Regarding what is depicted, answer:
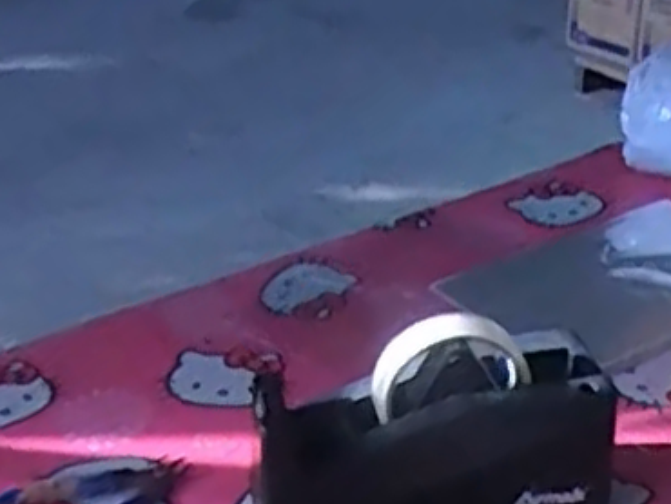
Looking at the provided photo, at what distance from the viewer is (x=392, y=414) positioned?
0.65 m

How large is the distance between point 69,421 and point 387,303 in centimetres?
25.9

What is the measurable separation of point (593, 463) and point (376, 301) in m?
0.28

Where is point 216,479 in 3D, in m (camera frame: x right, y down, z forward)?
(-0.074, 0.141, 0.711)

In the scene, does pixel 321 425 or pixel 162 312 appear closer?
pixel 321 425

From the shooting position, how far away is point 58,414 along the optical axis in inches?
31.35

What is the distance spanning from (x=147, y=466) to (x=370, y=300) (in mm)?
256

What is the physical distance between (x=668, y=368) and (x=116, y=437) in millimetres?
386

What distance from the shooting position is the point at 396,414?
0.65 metres

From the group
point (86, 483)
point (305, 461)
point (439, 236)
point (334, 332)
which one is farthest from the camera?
point (439, 236)

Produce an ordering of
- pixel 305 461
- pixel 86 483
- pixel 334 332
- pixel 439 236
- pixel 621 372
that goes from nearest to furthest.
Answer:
pixel 305 461
pixel 86 483
pixel 621 372
pixel 334 332
pixel 439 236

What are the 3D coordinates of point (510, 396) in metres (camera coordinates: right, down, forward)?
(0.097, 0.080, 0.639)

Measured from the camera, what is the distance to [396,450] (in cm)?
64.0

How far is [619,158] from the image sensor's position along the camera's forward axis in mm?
1130

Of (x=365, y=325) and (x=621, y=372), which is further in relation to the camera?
(x=365, y=325)

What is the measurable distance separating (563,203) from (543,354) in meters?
0.41

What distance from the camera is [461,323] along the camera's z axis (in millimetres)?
658

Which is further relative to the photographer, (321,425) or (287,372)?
(287,372)

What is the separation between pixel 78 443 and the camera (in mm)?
761

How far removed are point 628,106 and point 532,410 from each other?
1.763 feet

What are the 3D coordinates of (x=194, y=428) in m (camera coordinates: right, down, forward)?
(-0.096, 0.121, 0.787)

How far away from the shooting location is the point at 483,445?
64.2 cm

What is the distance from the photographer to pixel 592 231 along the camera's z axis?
40.25 inches
